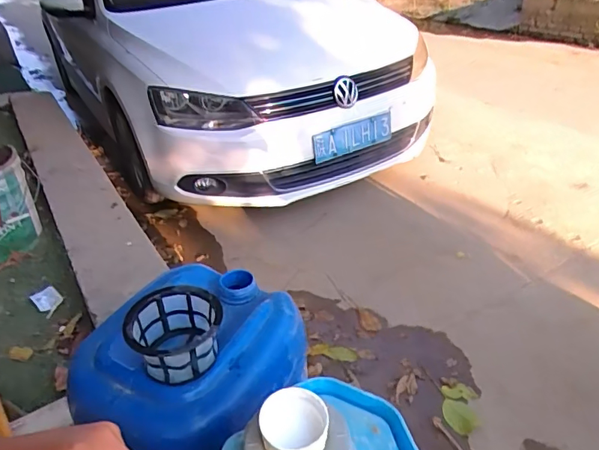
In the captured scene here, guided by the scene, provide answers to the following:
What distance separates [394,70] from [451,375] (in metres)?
1.551

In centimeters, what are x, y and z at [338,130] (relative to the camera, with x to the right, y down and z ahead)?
(18.1, -44.0, 223.1)

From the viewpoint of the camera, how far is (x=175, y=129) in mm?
2075

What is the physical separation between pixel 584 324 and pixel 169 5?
2201mm

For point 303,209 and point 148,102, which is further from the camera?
point 303,209

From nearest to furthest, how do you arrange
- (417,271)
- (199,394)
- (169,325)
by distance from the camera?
(199,394)
(169,325)
(417,271)

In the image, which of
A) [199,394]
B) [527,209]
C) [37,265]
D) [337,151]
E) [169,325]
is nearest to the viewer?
[199,394]

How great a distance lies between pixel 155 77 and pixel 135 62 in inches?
7.23

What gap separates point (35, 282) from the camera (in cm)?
146.2

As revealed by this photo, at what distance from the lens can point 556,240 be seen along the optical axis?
2.286 m

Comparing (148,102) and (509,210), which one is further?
(509,210)

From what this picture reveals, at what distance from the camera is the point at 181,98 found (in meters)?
2.116

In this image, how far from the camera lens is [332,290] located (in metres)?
1.950

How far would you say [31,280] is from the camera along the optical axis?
1.472 m

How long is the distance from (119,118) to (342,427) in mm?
2349

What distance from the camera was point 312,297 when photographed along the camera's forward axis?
1.967 metres

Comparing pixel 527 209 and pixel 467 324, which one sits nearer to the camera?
pixel 467 324

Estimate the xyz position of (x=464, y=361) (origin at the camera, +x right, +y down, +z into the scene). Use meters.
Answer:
(0.556, 0.458, 1.628)

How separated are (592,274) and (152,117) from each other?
200.1cm

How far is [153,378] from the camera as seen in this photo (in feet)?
1.881

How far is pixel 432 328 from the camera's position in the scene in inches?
72.14

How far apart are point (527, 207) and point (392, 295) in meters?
1.066

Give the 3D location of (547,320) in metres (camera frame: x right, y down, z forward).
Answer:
(0.916, 0.352, 1.795)
